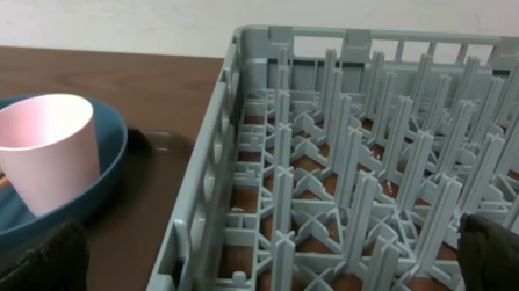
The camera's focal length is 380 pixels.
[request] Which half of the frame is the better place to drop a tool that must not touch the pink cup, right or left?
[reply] Right.
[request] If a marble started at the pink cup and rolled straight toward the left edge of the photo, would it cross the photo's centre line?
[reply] No.
